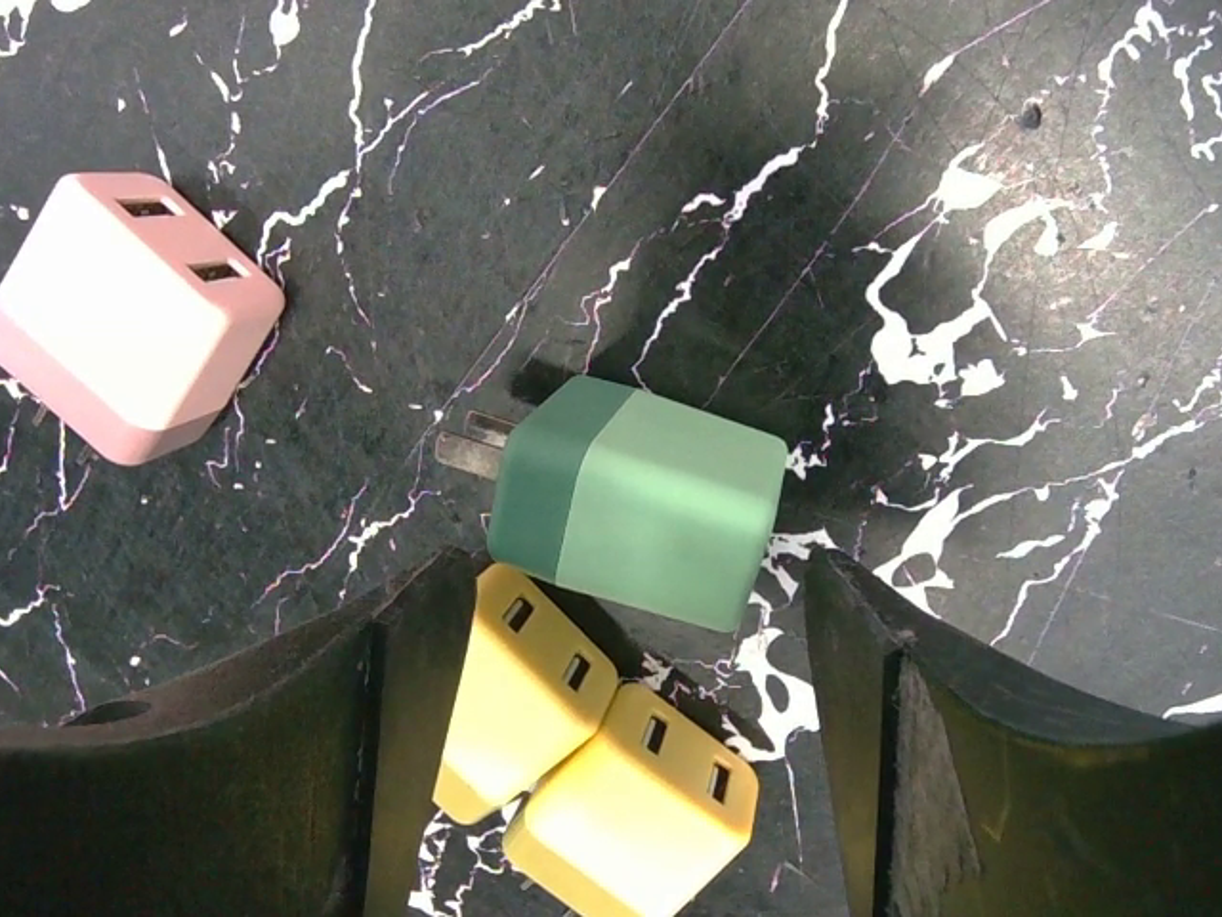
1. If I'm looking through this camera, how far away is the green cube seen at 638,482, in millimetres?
~138 millimetres.
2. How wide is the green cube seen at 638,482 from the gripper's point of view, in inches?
~1.8 inches.
